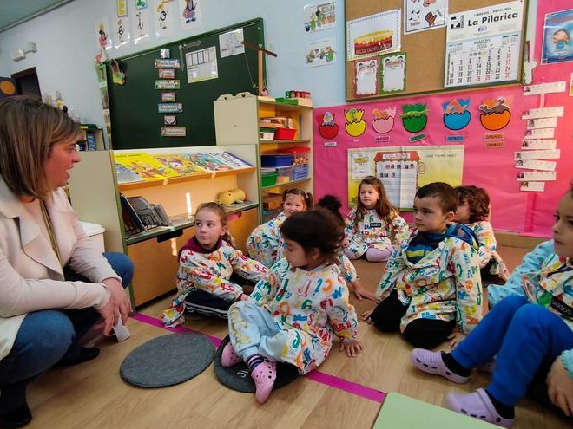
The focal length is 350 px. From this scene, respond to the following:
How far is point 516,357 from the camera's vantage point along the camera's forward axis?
42.0 inches

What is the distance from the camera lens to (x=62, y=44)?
5.01m

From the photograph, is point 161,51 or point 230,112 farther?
point 161,51

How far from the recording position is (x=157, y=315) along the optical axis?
2.01m

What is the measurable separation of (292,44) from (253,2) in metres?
0.62

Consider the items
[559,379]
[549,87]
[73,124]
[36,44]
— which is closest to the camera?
[559,379]

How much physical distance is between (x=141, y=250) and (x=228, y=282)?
578 mm

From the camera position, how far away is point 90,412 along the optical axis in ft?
4.20

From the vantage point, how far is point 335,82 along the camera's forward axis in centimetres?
335

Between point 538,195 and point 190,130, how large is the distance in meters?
3.58

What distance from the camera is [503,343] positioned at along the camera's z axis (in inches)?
43.6

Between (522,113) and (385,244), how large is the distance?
143 cm

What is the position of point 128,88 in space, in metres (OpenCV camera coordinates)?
(-2.04, -1.64, 4.60)

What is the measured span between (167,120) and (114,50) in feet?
4.14

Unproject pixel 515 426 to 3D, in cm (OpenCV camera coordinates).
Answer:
(74, 68, 113)

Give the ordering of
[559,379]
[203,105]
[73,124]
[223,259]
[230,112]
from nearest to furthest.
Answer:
[559,379]
[73,124]
[223,259]
[230,112]
[203,105]

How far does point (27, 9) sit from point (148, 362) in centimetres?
561

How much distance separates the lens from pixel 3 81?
5.53 m

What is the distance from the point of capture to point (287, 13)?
3.41 m

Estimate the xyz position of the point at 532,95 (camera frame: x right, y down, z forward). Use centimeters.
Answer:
(183, -88, 261)

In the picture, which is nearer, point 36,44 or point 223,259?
point 223,259

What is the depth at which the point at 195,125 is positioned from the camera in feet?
13.8

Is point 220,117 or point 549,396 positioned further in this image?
point 220,117
